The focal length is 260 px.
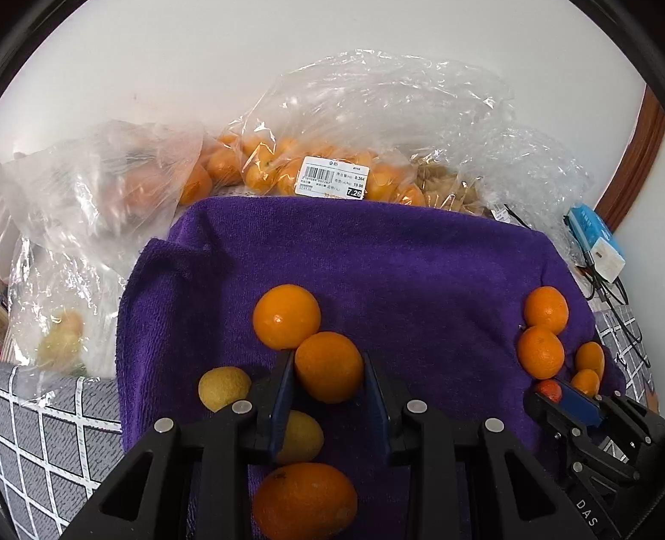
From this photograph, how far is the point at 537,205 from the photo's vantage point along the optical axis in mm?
271

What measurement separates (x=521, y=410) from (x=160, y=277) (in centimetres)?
22.7

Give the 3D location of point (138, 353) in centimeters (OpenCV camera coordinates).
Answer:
(-8.4, 3.4, 8.6)

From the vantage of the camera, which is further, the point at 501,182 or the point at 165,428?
the point at 501,182

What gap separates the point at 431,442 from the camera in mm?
57

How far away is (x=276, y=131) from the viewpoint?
21.0 cm

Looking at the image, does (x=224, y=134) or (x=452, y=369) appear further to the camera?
(x=224, y=134)

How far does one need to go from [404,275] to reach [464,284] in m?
0.051

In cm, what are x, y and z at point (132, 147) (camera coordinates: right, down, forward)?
(-15.9, -10.4, 14.9)

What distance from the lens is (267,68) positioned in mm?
215

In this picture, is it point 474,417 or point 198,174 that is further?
point 198,174

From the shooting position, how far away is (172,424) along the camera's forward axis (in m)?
0.059

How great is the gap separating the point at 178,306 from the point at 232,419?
6.9cm

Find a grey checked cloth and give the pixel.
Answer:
(47, 425)

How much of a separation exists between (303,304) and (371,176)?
0.466ft

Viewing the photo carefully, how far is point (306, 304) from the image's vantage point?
0.123m

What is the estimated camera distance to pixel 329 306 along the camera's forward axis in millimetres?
155

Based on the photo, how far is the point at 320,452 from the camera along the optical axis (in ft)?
0.329
